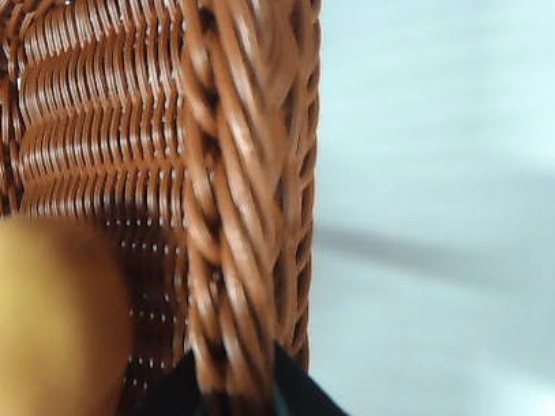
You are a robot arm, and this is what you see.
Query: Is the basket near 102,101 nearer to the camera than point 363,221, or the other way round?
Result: the basket near 102,101
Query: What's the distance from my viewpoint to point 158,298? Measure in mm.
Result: 190 millimeters
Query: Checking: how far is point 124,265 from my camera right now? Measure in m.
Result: 0.197 meters
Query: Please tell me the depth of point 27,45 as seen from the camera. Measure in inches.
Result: 9.1 inches
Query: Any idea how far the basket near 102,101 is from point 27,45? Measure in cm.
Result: 5.0 centimeters
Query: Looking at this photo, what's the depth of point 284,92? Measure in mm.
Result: 115 millimeters
